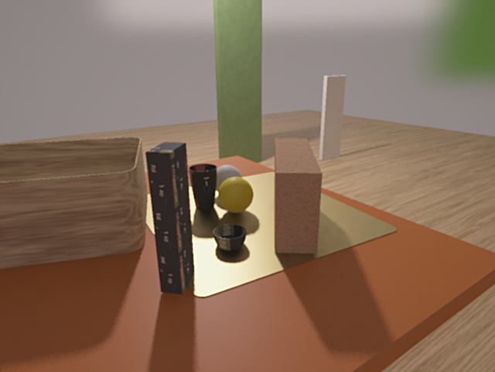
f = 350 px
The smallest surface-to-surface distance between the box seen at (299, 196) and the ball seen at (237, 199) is 39 millimetres.
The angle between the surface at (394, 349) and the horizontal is 89 deg.
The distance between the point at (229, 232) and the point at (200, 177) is 130 millimetres.
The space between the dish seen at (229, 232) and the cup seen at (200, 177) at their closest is 112 millimetres.
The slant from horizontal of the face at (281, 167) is 0 deg.
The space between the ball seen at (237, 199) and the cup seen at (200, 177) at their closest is 10 millimetres.
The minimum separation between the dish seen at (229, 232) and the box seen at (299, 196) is 43 millimetres.
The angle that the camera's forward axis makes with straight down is 70 deg.
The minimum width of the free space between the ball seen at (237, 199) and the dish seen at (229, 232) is 68 millimetres.
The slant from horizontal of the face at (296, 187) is 90 deg.
